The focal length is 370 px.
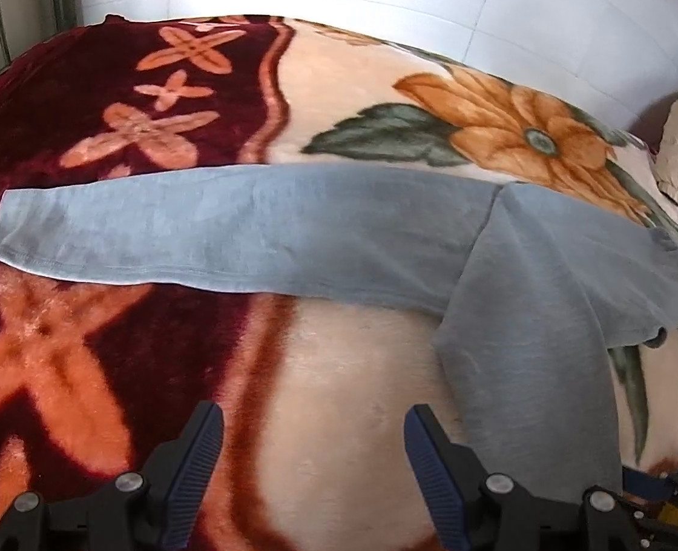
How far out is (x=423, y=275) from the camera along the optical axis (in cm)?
25.4

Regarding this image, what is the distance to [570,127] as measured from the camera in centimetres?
59.5

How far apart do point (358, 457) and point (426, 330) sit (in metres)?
0.092

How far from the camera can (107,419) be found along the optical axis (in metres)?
0.152

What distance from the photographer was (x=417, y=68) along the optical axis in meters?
0.556

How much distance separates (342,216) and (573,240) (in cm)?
24.6

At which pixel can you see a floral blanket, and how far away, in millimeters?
(352, 385), 196 millimeters

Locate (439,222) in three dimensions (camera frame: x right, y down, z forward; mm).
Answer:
(83, -45, 300)

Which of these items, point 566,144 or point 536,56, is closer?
point 566,144

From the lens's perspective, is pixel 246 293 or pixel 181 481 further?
pixel 246 293

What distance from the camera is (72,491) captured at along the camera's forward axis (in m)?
0.124

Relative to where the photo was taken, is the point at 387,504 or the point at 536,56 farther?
the point at 536,56

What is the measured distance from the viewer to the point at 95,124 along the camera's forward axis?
0.315 meters

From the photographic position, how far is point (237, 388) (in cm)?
18.1

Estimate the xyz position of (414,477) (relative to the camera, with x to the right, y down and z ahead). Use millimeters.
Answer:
(41, 103, 170)

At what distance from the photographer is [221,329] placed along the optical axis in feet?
0.657

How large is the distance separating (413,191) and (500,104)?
0.404m

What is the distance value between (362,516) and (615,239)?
1.377ft
